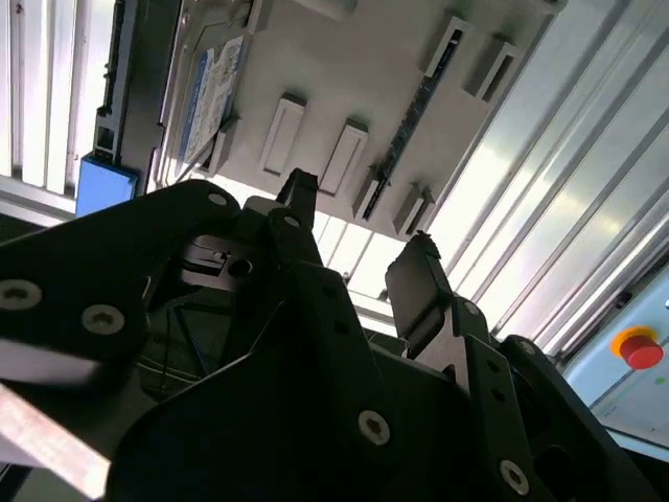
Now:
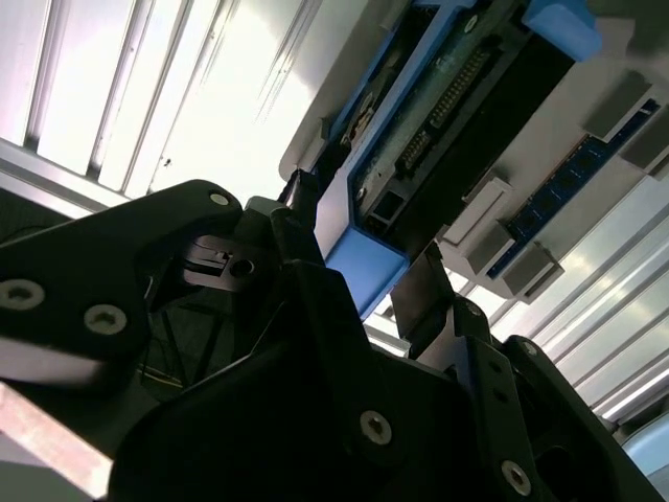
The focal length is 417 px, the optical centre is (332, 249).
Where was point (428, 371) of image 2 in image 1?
on the gripper
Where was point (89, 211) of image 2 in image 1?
[23, 207]
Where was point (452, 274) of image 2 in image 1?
[348, 224]
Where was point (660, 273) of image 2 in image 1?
[549, 198]
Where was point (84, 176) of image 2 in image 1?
[10, 176]
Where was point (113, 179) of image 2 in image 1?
[35, 175]
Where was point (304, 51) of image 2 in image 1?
hidden
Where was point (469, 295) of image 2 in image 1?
[371, 242]
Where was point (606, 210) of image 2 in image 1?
[474, 143]
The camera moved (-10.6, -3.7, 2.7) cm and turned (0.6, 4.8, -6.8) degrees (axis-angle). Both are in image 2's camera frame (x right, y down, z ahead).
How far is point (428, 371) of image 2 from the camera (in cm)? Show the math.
Match in image 1: it moves with the camera, so can't triangulate
Depth ≈ 9.1 cm
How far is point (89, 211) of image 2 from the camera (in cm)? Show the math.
Match in image 1: (23, 207)
Lens distortion: small
Corrected for the turn = (23, 207) rotated by (-0.6, -4.8, 6.8) degrees = (-27, 168)
Disparity in x = -27 − 89 = -116 px
Pixels from centre = -27 − 332 = -359 px
Depth = (focal length × move right − pixels from centre × move ahead) / disparity = (417 × (-10.6) − (-359) × 2.7) / (-116) = (-4420.2 − (-969.3)) / (-116) = -3450.9 / (-116) = 29.7 cm
